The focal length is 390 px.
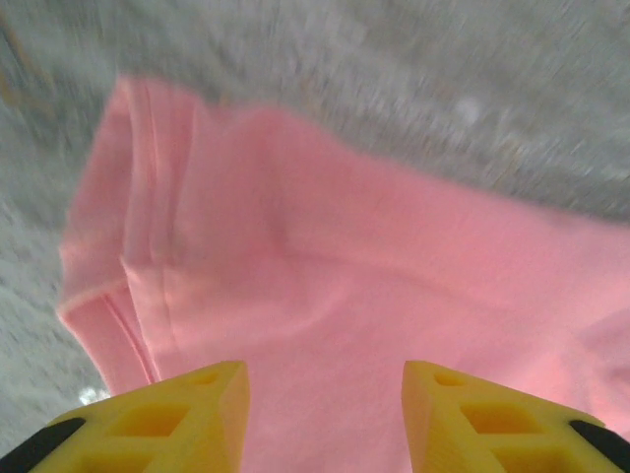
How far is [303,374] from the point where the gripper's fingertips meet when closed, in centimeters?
5.9

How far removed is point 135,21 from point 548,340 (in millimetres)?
206

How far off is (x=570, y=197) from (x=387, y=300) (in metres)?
0.095

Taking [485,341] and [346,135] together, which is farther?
[485,341]

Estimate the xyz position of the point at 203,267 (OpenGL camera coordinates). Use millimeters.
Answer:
(-39, -10, -130)

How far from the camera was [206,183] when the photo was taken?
0.129 metres

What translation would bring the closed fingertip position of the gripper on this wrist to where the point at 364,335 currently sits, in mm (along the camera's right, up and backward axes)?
(16, -4, -60)

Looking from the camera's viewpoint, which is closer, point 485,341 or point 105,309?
point 105,309

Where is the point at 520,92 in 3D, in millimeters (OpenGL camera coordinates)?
(82, 59, -156)

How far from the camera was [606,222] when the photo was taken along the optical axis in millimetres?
175

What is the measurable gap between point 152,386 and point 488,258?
0.136 metres

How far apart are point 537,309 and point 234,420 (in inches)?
5.75

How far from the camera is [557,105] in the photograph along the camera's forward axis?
0.161m

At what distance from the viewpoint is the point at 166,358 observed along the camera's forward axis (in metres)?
0.133

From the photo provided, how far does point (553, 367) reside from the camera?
0.583 feet

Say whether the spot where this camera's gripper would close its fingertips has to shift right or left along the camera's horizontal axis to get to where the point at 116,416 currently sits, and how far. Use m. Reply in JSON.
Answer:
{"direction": "left", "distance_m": 0.036}

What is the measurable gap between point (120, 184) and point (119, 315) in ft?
0.143

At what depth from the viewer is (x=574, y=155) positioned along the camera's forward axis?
16.6 centimetres

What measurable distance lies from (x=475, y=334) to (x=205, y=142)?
134mm

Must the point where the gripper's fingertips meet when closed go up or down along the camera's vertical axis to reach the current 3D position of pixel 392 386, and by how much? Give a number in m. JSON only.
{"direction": "down", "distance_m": 0.026}

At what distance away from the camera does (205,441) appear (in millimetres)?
63

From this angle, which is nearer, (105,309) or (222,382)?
(222,382)

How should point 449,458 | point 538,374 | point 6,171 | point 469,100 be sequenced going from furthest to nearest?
1. point 538,374
2. point 469,100
3. point 6,171
4. point 449,458

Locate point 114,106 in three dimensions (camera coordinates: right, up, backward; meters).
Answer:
(-0.065, 0.041, -0.121)

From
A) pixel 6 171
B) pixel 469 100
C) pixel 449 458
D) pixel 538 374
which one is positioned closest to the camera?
pixel 449 458

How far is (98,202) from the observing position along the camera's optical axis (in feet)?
0.404

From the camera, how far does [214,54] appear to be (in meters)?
0.126
